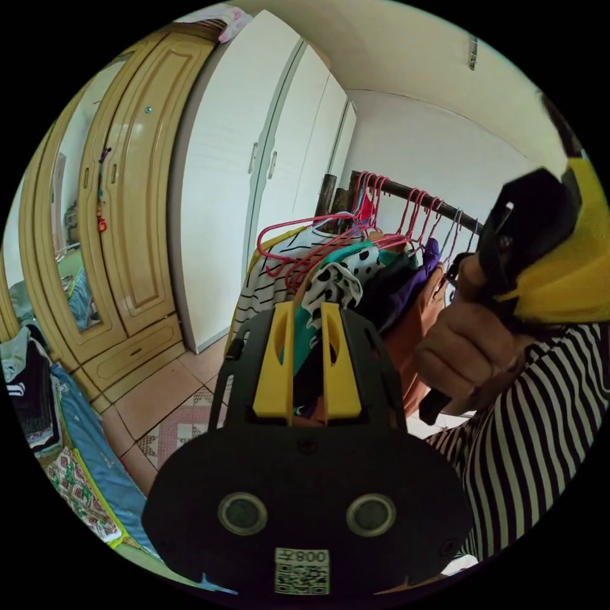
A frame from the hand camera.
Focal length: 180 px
Which sits further from the lens, point (391, 185) or point (209, 309)?
=> point (209, 309)
Which sits further from the lens, point (431, 183) or point (201, 216)?
=> point (431, 183)
Which sits further from the lens, point (179, 387) or point (186, 423)?
=> point (179, 387)
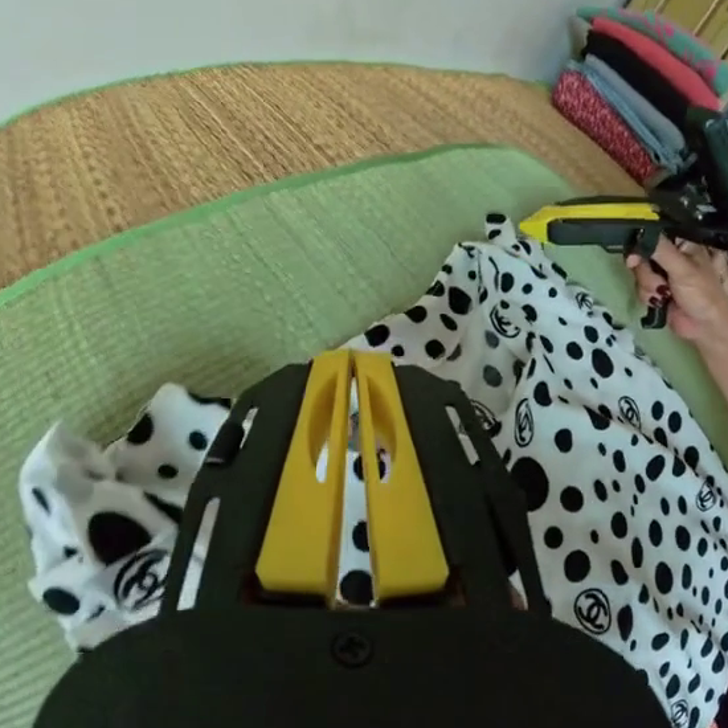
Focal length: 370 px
Which sits further from the lens, point (581, 543) or point (681, 428)?
=> point (681, 428)
Which sits further from the lens, point (151, 454) or point (322, 510)?
=> point (151, 454)
Which sits further from the lens, point (463, 160) or point (52, 433)?
=> point (463, 160)
